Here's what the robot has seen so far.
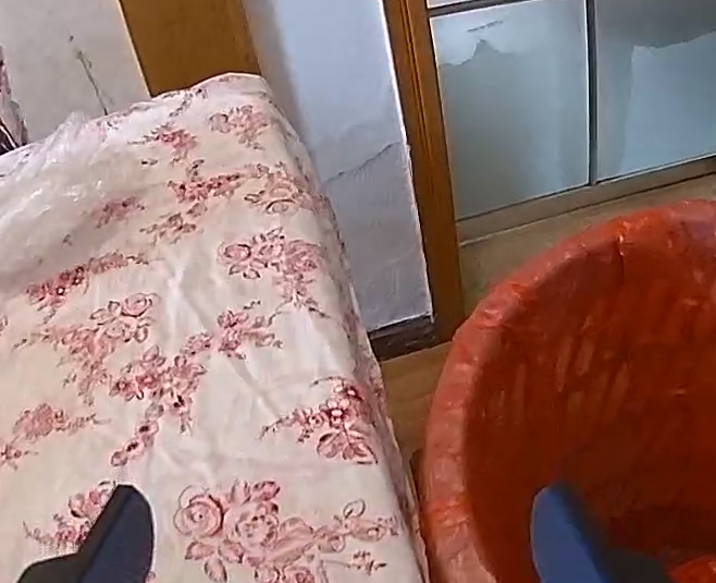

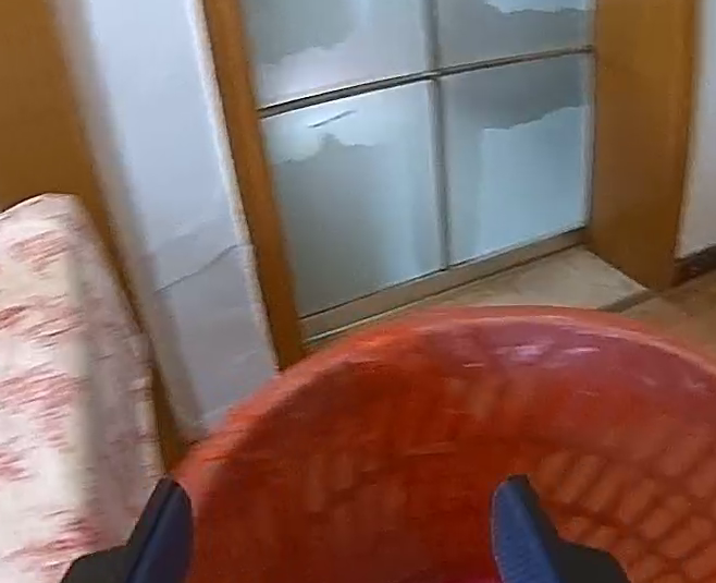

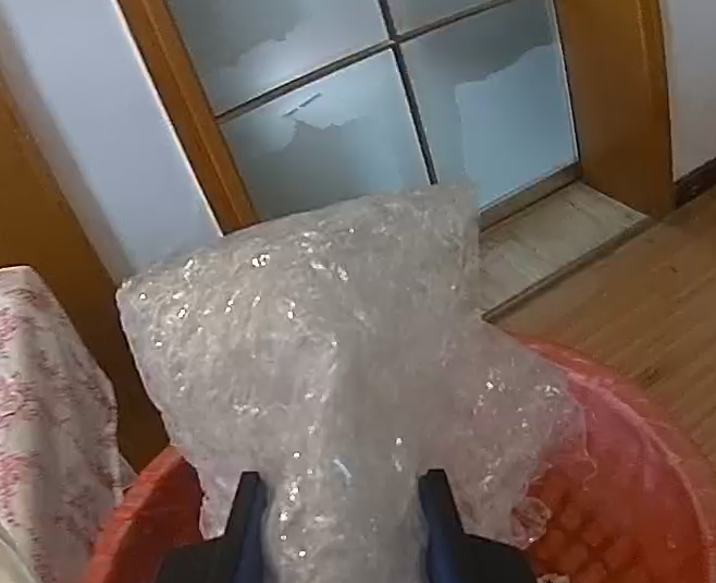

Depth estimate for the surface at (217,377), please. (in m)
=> approximately 0.118 m
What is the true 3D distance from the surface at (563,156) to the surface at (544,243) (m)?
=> approximately 0.295 m
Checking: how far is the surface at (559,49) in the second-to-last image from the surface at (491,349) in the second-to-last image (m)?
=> approximately 1.401 m
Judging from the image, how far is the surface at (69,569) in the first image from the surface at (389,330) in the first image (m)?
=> approximately 1.214 m
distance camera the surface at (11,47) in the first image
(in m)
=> approximately 0.812 m
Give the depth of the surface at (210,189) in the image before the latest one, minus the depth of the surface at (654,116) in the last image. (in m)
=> -0.384 m
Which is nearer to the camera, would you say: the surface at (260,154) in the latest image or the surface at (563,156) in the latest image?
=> the surface at (260,154) in the latest image
